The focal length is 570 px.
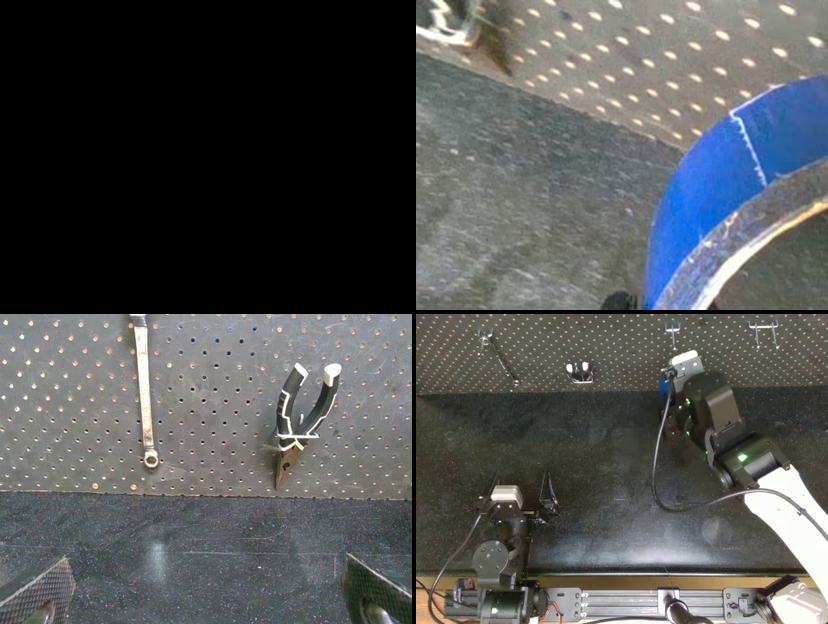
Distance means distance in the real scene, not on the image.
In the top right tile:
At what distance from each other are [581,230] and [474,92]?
119 millimetres

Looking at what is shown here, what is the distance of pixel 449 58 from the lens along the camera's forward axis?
15.18 inches

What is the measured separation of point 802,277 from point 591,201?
0.12 meters

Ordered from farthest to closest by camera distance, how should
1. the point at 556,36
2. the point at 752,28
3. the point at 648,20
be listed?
the point at 556,36 > the point at 648,20 > the point at 752,28

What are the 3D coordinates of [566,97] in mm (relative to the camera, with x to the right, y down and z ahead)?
(-34, -37, 365)

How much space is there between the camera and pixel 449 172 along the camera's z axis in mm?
352

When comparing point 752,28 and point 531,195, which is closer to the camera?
point 752,28

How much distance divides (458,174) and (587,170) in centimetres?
7.9

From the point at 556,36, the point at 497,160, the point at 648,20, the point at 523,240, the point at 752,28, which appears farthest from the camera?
the point at 497,160

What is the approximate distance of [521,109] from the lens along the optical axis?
360 mm

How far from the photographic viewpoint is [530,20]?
30.4 centimetres

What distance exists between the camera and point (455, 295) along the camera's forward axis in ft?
1.06

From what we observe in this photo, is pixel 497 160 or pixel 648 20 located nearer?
pixel 648 20

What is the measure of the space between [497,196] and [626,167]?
3.05 inches

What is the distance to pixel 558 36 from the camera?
306mm

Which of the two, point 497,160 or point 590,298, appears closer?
point 590,298

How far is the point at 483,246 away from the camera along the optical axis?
33.0 centimetres

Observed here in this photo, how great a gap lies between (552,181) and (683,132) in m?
0.08

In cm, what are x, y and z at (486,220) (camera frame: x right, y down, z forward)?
(-7.7, 3.7, 33.6)

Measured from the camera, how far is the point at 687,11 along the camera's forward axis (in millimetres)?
242

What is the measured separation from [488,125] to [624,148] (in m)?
0.09

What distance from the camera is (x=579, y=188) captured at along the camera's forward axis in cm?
33.3

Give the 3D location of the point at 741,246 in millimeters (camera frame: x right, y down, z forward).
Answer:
(16, 12, 78)
